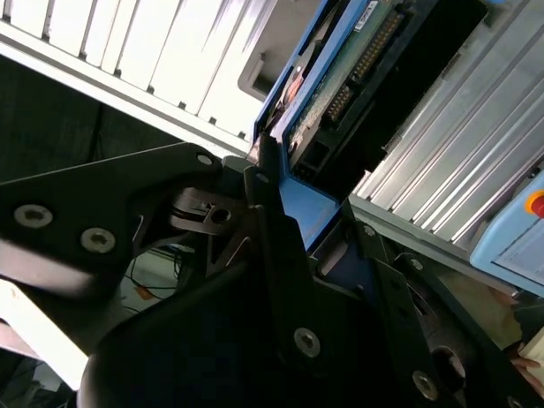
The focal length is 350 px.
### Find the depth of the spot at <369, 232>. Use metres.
~0.130 metres

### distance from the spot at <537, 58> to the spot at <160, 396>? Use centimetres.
~50.6 centimetres

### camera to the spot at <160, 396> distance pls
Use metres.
~0.054 metres

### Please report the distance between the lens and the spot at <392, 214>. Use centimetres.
~50.3 centimetres

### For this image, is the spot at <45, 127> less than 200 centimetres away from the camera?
Yep

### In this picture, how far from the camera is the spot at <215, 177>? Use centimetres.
~11.1 centimetres

